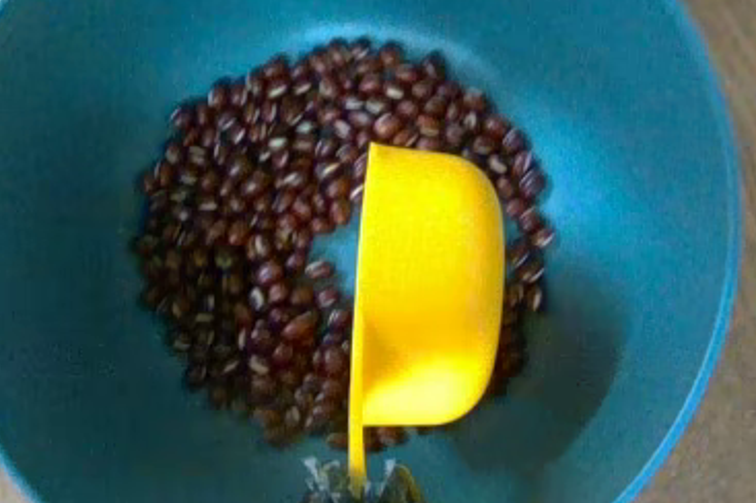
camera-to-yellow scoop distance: 13 cm.
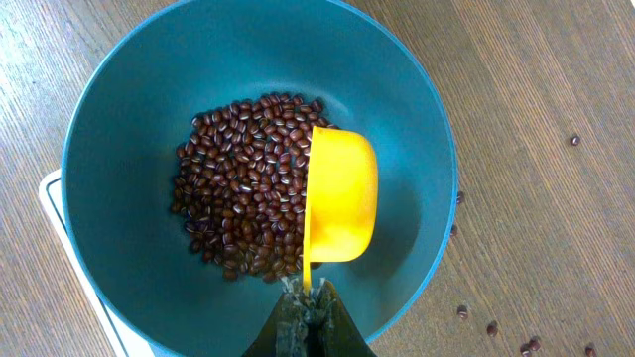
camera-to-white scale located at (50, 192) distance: 21 cm.
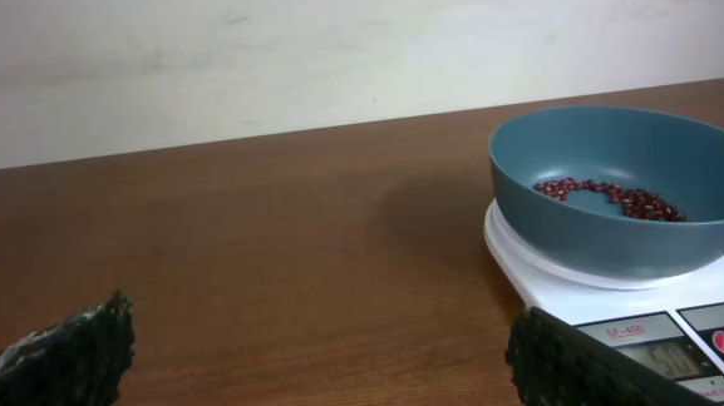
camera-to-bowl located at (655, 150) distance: 33 cm.
